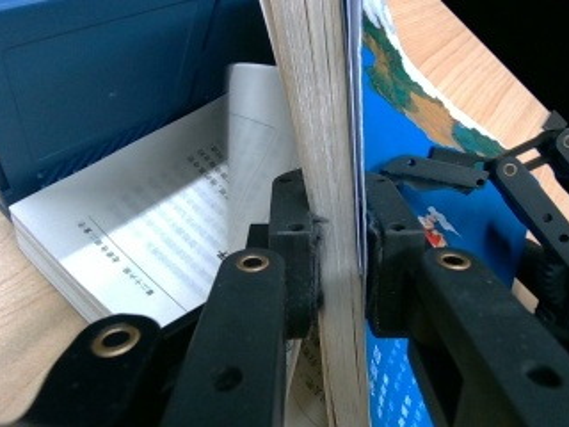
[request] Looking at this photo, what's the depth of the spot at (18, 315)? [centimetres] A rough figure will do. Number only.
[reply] 15
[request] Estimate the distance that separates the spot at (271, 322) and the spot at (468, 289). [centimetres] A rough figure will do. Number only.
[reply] 4
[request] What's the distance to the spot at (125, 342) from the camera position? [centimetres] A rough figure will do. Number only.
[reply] 6
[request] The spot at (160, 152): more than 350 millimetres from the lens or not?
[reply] nope
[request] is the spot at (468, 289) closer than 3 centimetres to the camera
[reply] nope
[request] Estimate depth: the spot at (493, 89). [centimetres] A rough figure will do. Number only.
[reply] 37
